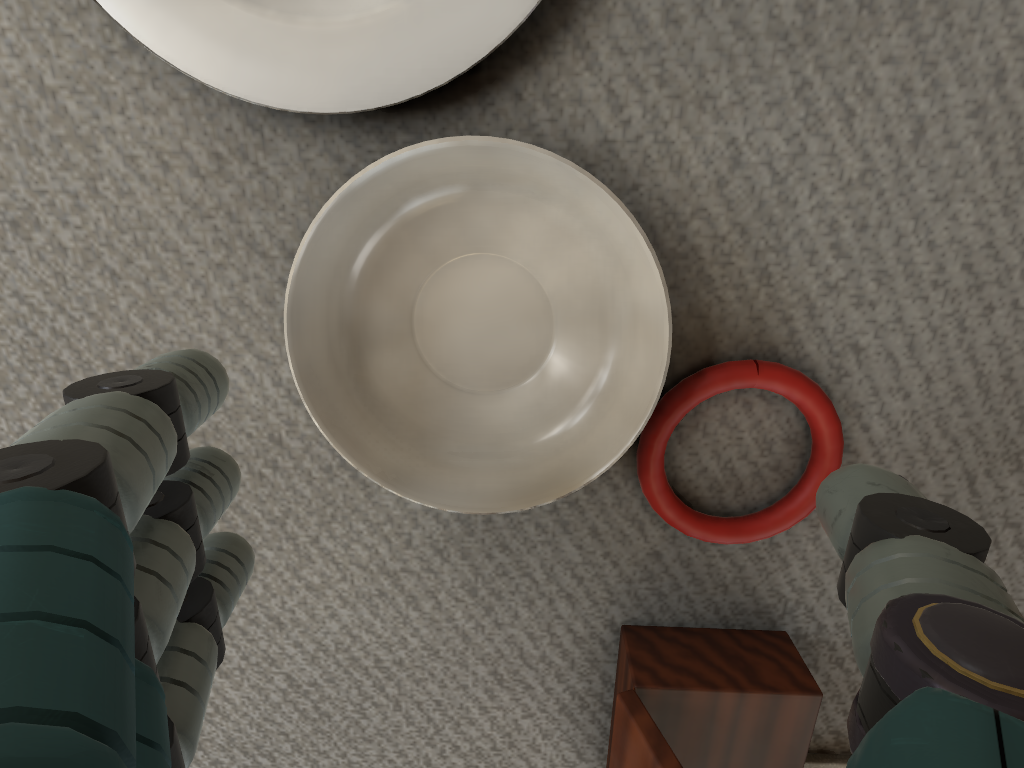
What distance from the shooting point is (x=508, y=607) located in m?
0.365

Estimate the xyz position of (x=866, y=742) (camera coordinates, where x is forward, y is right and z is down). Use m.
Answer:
(0.099, 0.064, 0.065)

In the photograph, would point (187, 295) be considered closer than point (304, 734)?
Yes

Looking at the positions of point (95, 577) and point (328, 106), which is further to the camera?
point (328, 106)

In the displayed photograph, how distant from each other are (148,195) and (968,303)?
43.5 centimetres

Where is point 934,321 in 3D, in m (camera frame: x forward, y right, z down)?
(0.294, 0.227, -0.034)

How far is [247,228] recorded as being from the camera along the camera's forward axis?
0.949 feet

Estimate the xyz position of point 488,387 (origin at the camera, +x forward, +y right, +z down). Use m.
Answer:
(0.307, -0.013, 0.002)

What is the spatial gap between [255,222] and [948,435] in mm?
404

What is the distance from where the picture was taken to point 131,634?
8.1cm

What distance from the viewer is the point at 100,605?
77 millimetres

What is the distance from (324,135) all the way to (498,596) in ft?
0.957

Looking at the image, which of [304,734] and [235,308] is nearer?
[235,308]

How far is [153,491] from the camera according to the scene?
13.2cm

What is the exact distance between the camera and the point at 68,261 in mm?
298

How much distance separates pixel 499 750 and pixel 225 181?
1.383 feet

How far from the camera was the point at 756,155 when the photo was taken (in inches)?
10.63

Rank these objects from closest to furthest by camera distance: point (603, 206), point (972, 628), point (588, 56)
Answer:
point (972, 628) → point (603, 206) → point (588, 56)

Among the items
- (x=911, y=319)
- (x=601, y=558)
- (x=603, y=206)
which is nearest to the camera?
(x=603, y=206)

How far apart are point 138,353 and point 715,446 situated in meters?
0.338

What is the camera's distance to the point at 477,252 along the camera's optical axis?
0.282 m

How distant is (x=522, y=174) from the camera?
0.247m

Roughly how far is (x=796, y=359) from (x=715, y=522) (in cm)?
10.5
